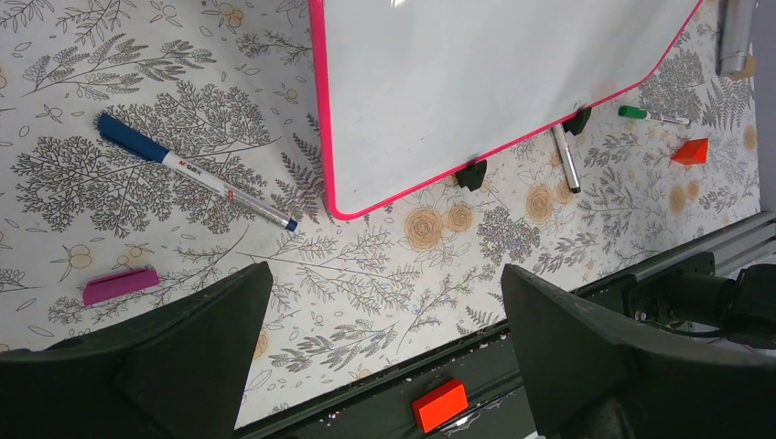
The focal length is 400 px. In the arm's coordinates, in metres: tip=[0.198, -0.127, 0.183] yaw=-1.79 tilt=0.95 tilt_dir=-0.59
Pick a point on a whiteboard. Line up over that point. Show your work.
Whiteboard: pixel (451, 77)
Where the gripper would land: (287, 245)
Offset right in the image ~ 0.085 m
Offset up in the image ~ 0.111 m
Image right, in the arm's axes = (cos(yaw), sin(yaw)) = (cos(-1.79), sin(-1.79)) = (-0.217, -0.976)
Image up, in the arm's axes = (-sin(yaw), cos(yaw)) = (0.976, -0.217)
Move = offset right * image right + offset up * image up = 0.085 * (-0.217, -0.976) + 0.111 * (0.976, -0.217) = (0.090, -0.107) m
New position = tip + move = (0.198, -0.127) + (0.090, -0.107) = (0.288, -0.234) m
Length of the move = sqrt(0.090**2 + (-0.107)**2) = 0.140 m
Already lined up (within 0.02 m)? 0.140 >= 0.02, so no
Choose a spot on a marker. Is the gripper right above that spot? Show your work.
Marker: pixel (117, 133)
Where the gripper would land: (287, 245)
Offset right in the image ~ -0.109 m
Offset up in the image ~ 0.074 m
Image right, in the arm's axes = (cos(yaw), sin(yaw)) = (cos(-1.79), sin(-1.79)) = (-0.217, -0.976)
Image up, in the arm's axes = (-sin(yaw), cos(yaw)) = (0.976, -0.217)
Move = offset right * image right + offset up * image up = -0.109 * (-0.217, -0.976) + 0.074 * (0.976, -0.217) = (0.096, 0.090) m
New position = tip + move = (0.198, -0.127) + (0.096, 0.090) = (0.294, -0.037) m
Length of the move = sqrt(0.096**2 + 0.090**2) = 0.132 m
Lined up (within 0.02 m)? 0.132 >= 0.02, so no
